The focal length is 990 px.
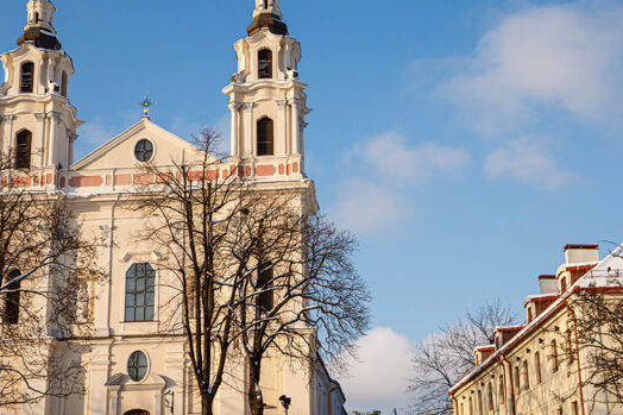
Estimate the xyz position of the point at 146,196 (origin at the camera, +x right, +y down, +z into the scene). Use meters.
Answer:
(-6.02, -0.39, 36.02)

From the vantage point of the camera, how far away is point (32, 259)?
32579 millimetres

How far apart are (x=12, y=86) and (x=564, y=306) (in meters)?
25.3

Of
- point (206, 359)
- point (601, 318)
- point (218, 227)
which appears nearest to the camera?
point (601, 318)

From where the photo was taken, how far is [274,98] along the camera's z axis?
1602 inches

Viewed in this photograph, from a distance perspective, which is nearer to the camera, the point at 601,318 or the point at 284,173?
the point at 601,318

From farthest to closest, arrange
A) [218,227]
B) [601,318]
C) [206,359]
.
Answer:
[218,227] → [206,359] → [601,318]

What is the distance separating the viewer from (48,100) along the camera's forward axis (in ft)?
133

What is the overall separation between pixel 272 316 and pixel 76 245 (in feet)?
21.3

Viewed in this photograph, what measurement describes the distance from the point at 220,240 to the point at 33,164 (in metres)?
12.3

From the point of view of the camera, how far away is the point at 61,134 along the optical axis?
41.0 m

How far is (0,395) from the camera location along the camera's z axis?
1115 inches

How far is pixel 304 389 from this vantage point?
3596cm

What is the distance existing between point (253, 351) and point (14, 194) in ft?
28.6

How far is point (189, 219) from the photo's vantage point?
30.9 m

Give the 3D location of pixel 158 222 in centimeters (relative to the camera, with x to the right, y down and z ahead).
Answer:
(-597, 60, 3850)

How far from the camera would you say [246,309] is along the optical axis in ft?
111

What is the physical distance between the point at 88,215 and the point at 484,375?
17235mm

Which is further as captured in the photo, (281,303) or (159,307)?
(159,307)

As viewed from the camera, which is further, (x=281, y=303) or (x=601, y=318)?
(x=281, y=303)

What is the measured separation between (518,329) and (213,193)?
12.5 metres

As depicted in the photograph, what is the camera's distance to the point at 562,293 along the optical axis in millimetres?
30209

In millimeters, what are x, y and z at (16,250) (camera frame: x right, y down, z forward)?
(-8005, 1156, 26507)
